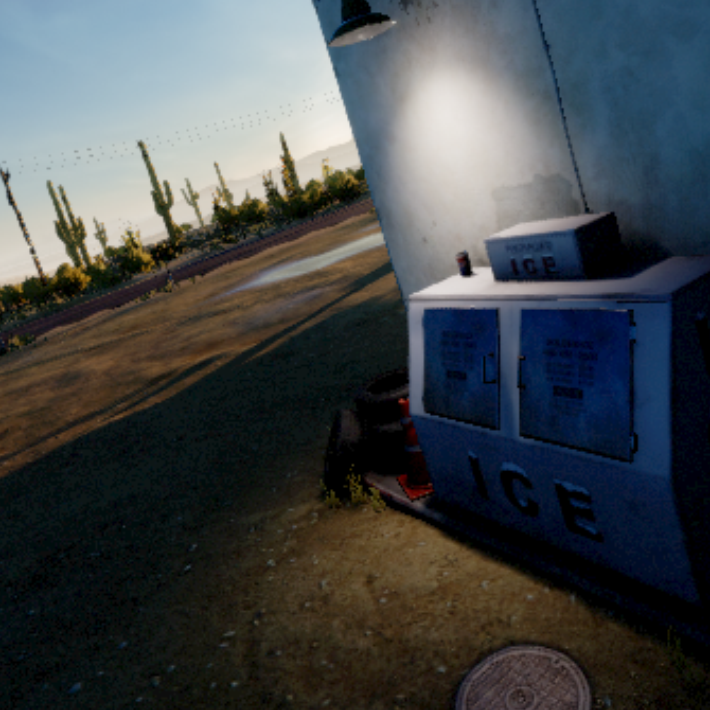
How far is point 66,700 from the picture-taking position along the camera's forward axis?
15.3 feet

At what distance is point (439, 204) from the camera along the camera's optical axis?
5.17m

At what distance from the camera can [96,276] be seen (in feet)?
123

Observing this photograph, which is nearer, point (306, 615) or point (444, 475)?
point (306, 615)

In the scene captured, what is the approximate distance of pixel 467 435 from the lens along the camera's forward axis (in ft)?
14.6

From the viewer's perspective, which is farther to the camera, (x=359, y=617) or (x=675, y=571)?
(x=359, y=617)

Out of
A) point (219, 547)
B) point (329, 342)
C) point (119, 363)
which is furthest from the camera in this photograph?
point (119, 363)

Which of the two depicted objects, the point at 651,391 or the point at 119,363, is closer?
the point at 651,391

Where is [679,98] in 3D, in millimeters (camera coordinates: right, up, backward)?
(1620, 1297, -3375)

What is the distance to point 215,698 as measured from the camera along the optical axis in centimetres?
419

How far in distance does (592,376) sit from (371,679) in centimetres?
203

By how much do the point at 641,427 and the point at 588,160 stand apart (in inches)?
62.8

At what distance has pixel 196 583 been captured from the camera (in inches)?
216

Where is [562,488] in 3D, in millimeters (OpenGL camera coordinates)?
(1134, -713, -3889)

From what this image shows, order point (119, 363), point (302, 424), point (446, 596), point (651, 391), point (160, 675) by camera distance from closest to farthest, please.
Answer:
point (651, 391), point (446, 596), point (160, 675), point (302, 424), point (119, 363)

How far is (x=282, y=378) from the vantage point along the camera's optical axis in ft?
34.2

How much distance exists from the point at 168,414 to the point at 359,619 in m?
6.77

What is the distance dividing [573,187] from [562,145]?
264mm

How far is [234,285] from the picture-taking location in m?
22.7

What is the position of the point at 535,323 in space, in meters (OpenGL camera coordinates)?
(1.00, 0.19, -3.83)

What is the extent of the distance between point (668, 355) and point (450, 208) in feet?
7.59

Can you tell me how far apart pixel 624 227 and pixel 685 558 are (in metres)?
1.78

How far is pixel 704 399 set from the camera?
333 cm
